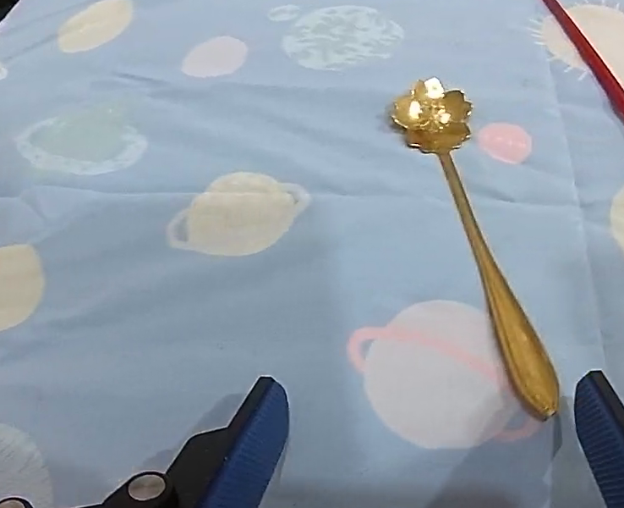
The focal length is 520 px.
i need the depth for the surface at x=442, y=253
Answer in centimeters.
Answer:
15.0 centimeters.
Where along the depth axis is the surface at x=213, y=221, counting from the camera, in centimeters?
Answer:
16.6 centimeters.
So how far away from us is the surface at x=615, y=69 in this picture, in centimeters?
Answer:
18.6 centimeters.
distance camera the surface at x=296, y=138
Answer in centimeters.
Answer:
18.2 centimeters.
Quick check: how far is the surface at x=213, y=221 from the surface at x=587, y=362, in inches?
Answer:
4.8 inches.
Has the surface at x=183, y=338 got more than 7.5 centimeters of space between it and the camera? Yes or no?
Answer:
Yes.
